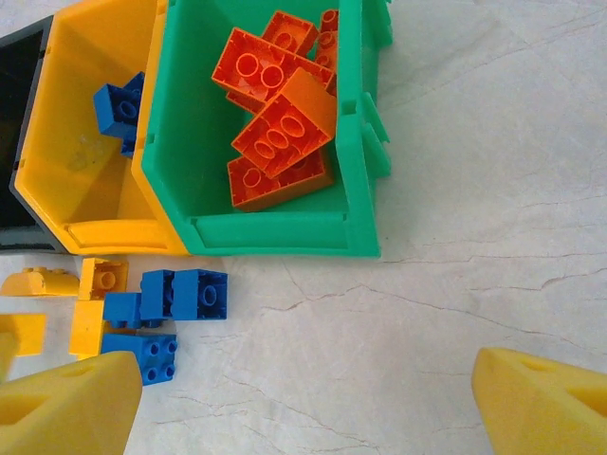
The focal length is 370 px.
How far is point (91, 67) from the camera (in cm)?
29.6
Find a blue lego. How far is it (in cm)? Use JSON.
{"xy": [199, 289], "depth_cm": 23.7}
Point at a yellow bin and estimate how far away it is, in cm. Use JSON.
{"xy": [91, 194], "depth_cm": 29.2}
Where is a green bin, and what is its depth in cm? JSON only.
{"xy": [194, 123], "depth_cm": 22.5}
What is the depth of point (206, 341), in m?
0.257
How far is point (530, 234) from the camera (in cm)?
18.6
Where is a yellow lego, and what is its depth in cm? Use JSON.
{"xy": [39, 282], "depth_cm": 30.0}
